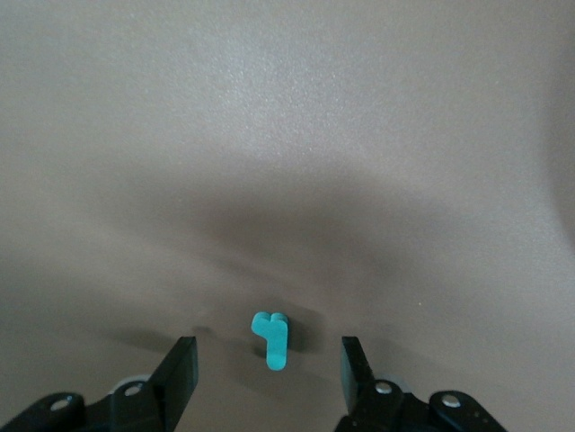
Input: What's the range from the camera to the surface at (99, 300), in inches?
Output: ~6.4 inches
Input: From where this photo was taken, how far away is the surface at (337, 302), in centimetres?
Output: ~16.5 centimetres
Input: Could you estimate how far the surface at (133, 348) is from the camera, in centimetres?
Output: ~16.8 centimetres
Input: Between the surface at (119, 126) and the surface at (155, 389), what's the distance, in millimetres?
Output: ~106 millimetres
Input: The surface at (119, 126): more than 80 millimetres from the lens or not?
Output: yes
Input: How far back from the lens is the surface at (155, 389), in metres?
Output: ~0.116 metres
